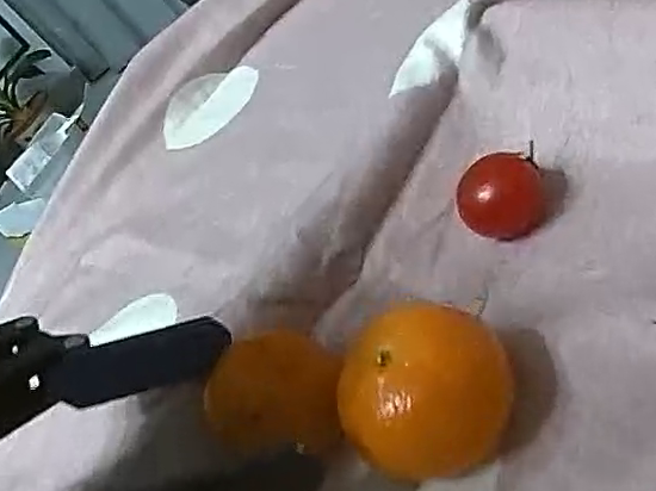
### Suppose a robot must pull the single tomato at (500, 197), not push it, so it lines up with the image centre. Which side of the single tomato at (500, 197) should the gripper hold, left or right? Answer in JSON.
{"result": "left"}

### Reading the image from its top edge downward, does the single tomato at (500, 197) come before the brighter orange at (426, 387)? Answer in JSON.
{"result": "yes"}

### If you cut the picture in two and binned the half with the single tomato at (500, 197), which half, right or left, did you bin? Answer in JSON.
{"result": "right"}

